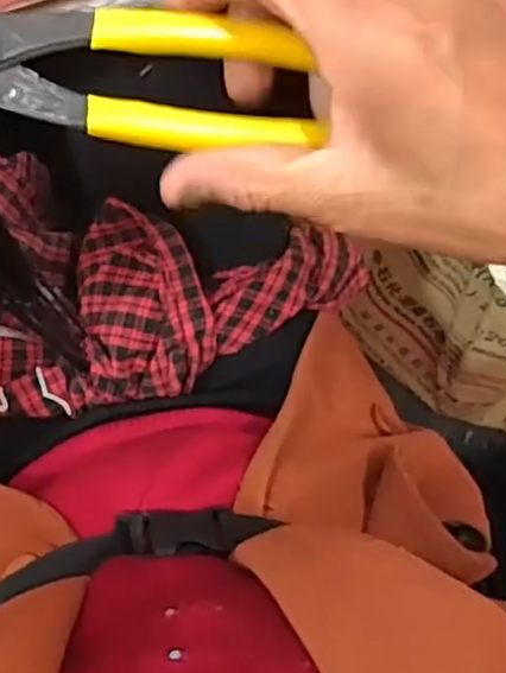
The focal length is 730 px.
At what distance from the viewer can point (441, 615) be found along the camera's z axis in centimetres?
21.8

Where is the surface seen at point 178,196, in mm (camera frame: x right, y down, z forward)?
(-25, -47, 236)

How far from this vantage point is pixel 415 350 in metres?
1.130

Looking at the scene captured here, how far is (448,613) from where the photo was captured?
219 mm

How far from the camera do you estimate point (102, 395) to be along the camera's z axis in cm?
51.6

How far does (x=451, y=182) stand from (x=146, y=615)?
0.188 meters

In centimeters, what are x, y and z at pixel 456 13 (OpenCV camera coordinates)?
(5.5, -9.0, 20.3)

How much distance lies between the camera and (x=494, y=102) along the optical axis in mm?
207

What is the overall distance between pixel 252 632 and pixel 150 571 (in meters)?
0.077

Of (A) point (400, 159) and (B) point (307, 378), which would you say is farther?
(B) point (307, 378)

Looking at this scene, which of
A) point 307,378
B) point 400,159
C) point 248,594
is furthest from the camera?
point 307,378

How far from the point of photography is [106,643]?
0.261 meters

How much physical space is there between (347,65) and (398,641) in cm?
15.7

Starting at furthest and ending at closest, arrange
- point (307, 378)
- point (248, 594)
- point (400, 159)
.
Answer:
point (307, 378) → point (248, 594) → point (400, 159)

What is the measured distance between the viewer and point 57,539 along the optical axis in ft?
1.242

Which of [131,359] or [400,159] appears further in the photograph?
[131,359]

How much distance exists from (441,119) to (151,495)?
0.824 feet

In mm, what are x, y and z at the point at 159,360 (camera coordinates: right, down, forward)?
(-65, 14, 490)

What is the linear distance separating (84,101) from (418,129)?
101 millimetres

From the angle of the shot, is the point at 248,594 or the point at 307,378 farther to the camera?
the point at 307,378

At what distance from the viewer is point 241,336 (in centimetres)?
50.8

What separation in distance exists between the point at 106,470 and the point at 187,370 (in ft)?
0.360

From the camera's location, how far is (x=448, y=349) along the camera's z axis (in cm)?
101.5
